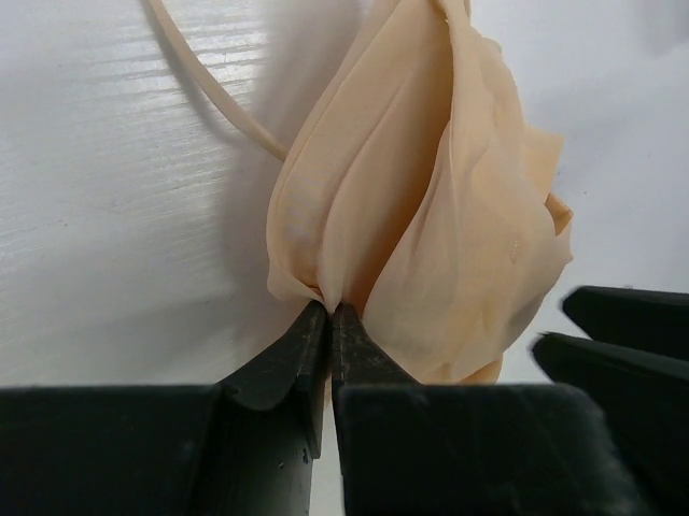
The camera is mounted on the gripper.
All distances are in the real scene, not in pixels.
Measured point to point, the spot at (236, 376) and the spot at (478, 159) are 4 inches apart.
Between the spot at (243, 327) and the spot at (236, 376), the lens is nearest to the spot at (236, 376).
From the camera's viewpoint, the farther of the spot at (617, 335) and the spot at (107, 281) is the spot at (617, 335).
